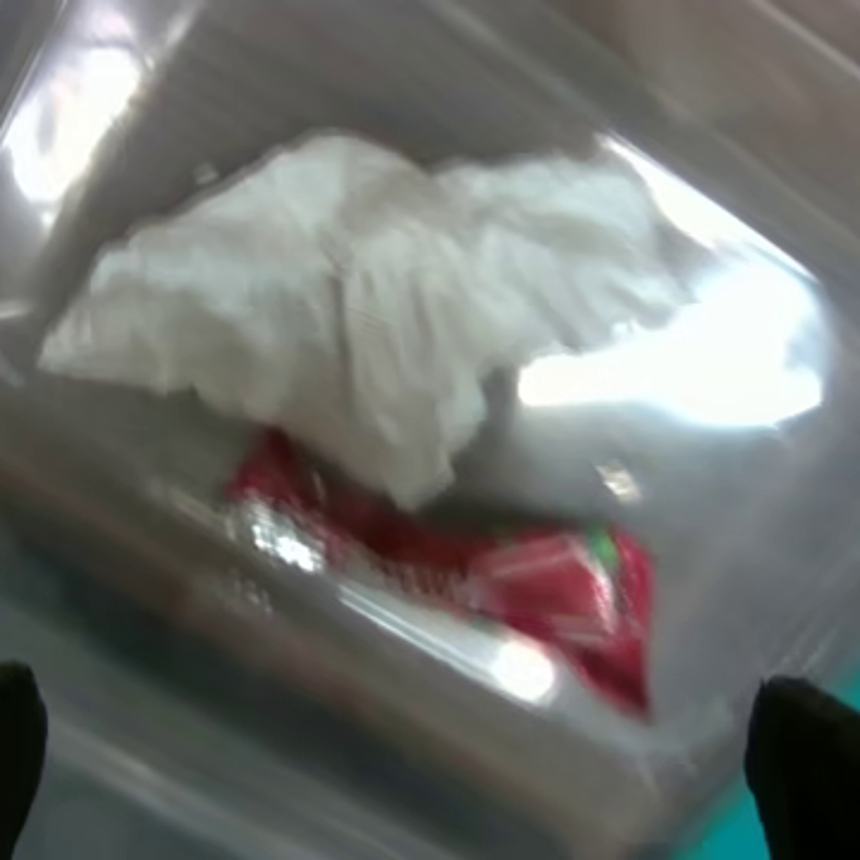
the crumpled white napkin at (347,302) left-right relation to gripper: left
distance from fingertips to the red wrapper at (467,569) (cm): 12.1
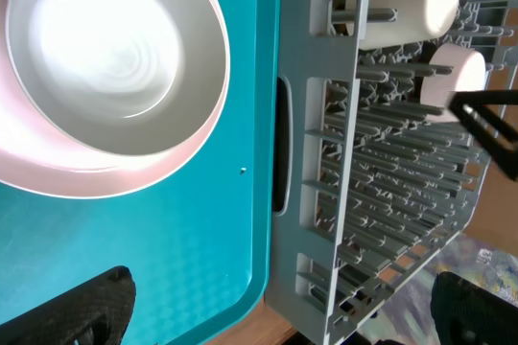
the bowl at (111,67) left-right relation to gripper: left
